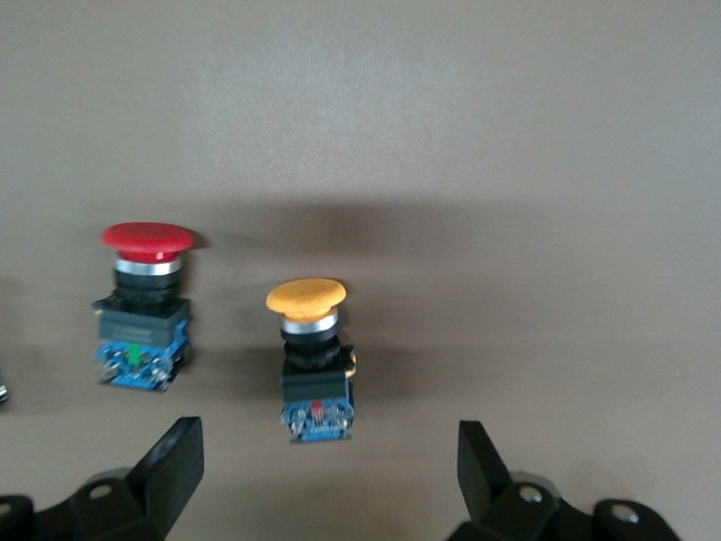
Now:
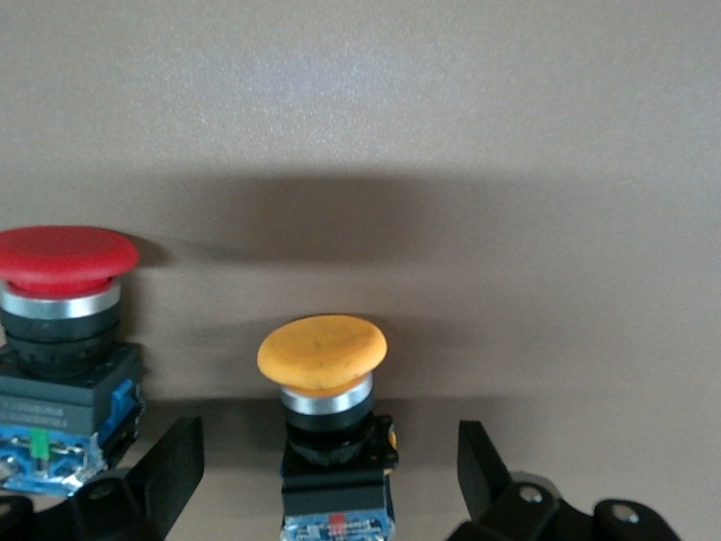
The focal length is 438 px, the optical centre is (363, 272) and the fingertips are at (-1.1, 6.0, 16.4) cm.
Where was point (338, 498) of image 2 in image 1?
[317, 390]
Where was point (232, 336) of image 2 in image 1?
[249, 293]
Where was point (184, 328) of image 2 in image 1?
[217, 288]
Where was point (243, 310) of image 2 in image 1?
[257, 276]
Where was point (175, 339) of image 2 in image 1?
[211, 296]
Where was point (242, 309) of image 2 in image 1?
[256, 275]
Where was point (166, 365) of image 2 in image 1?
[205, 313]
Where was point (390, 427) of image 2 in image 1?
[351, 351]
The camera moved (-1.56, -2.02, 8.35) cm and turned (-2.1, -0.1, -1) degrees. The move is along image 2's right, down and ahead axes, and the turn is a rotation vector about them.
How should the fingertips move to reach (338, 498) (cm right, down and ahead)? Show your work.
Same point in image 1: (317, 390)
Lens distortion: small
Corrected for the turn = (317, 390) rotated by (2.1, 0.1, 1) degrees = (316, 372)
Parallax in y = 372 - 498 = -126 px
Pixels from centre = 372 - 272 = 100 px
Depth = (focal length * move down - pixels from centre * move ahead) / parallax = (438 * (-2.02) - 100 * 8.35) / (-126) = (-884.76 - 835) / (-126) = -1719.76 / (-126) = 13.6 cm
Right of the camera = (x - centre x) * depth / focal length = (338 - 363) * 13.6 / 438 = -0.8 cm
Down from the camera = (y - centre y) * depth / focal length = (498 - 272) * 13.6 / 438 = 7.0 cm
Offset = (right, down, depth) - fingertips = (-0.8, 7.0, 13.6) - (-1.1, 6.0, 16.4) = (0.3, 1.0, -2.8) cm
Between the fingers? maybe
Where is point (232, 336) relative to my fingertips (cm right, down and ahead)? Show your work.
Same point in image 1: (249, 293)
Lens distortion: small
Corrected for the turn = (249, 293) rotated by (2.1, 0.1, 1) degrees = (250, 275)
Parallax in y = 275 - 336 = -61 px
Pixels from centre = 275 - 272 = 3 px
Depth = (focal length * move down - pixels from centre * move ahead) / parallax = (438 * (-2.02) - 3 * 8.35) / (-61) = (-884.76 - 25.05) / (-61) = -909.81 / (-61) = 14.9 cm
Right of the camera = (x - centre x) * depth / focal length = (232 - 363) * 14.9 / 438 = -4.5 cm
Down from the camera = (y - centre y) * depth / focal length = (336 - 272) * 14.9 / 438 = 2.2 cm
Offset = (right, down, depth) - fingertips = (-4.5, 2.2, 14.9) - (-1.1, 6.0, 16.4) = (-3.4, -3.8, -1.5) cm
Between the fingers? no
